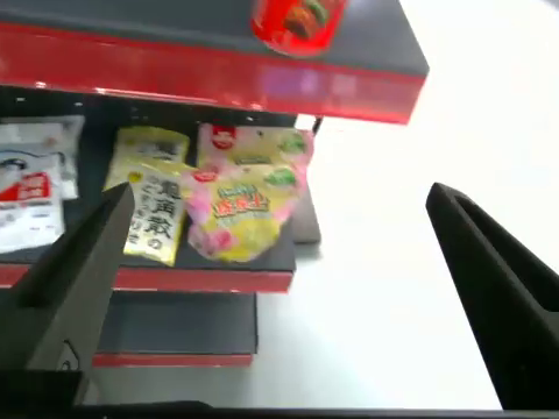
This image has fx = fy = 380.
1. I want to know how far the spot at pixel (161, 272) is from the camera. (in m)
0.617 m
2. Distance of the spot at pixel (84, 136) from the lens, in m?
0.714 m
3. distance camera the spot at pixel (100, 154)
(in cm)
70.3 cm
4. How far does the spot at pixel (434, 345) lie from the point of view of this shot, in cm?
129.8 cm
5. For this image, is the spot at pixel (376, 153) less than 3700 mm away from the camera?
yes
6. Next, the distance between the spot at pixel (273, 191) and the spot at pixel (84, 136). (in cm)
41.6 cm
